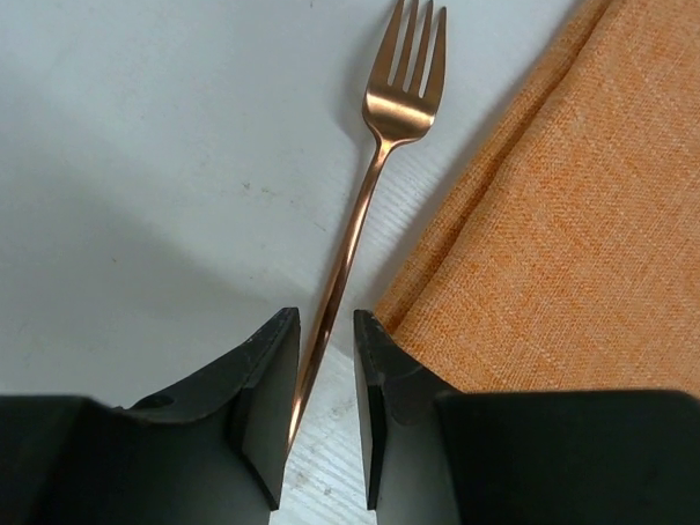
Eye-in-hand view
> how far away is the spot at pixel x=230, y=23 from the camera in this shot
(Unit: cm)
Roughly 16.3 centimetres from the viewpoint.
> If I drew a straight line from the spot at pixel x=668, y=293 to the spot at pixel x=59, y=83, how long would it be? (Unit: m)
Around 0.254 metres.
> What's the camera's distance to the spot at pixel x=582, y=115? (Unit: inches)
Close to 6.6 inches.
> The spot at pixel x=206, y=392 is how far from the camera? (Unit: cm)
About 7.8 centimetres from the camera.
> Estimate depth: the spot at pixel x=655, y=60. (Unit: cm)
It's roughly 17.7 centimetres from the lens.
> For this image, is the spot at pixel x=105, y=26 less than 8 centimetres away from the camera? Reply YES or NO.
NO
